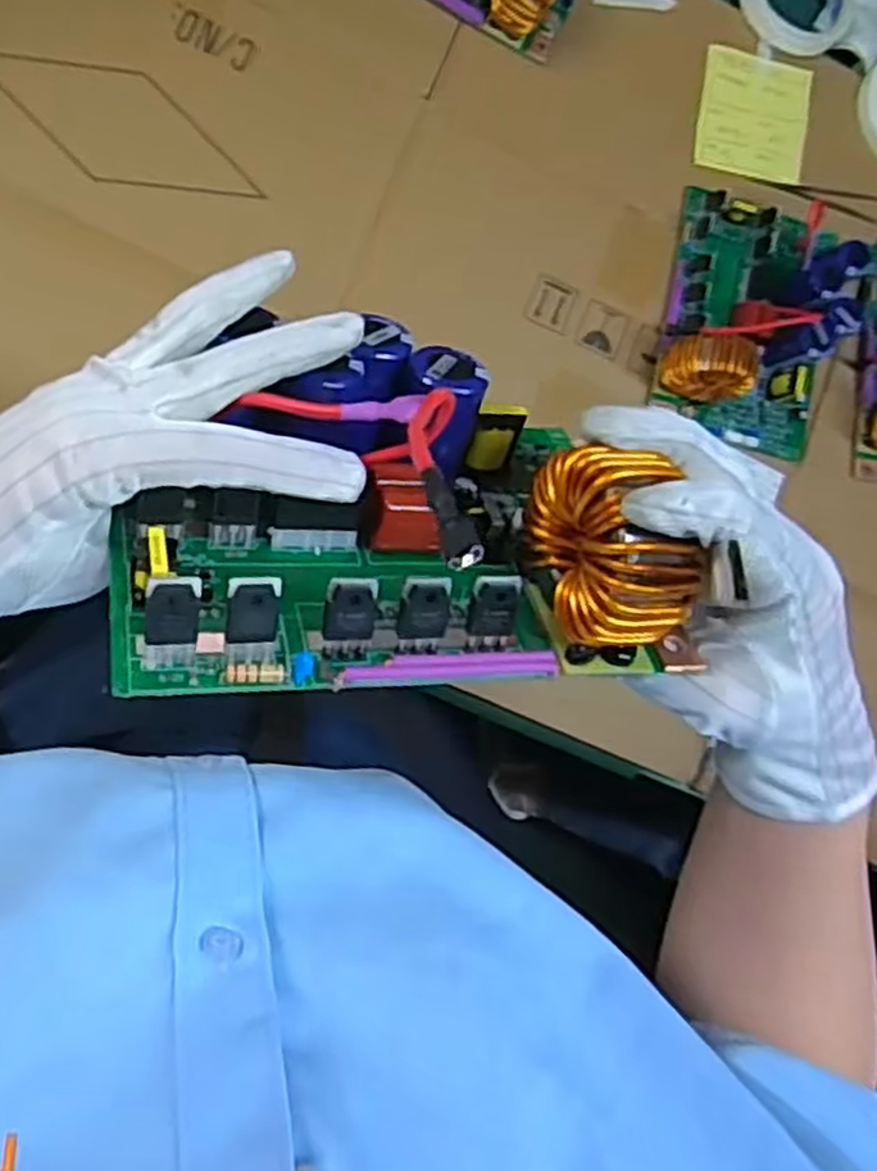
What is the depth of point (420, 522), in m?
0.270
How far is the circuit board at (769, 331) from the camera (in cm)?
71.7
